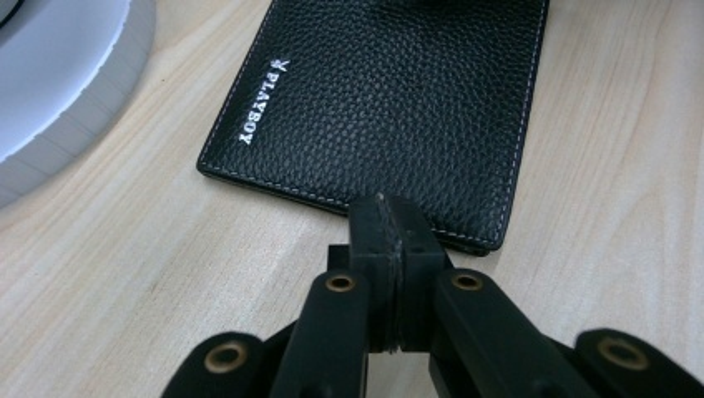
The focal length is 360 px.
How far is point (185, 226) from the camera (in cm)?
11.8
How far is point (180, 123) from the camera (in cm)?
13.2
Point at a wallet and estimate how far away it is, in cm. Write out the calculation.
Position in the image: (377, 105)
Opposite edges: (249, 53), (525, 131)
Span in the image = √((525 − 249)² + (131 − 53)²) = 287 px
Actual span ≈ 9.9 cm
Distance from the camera = focal length × actual span ÷ span in the image = 360 × 9.9 ÷ 287 = 12.4 cm
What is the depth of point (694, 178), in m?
0.12
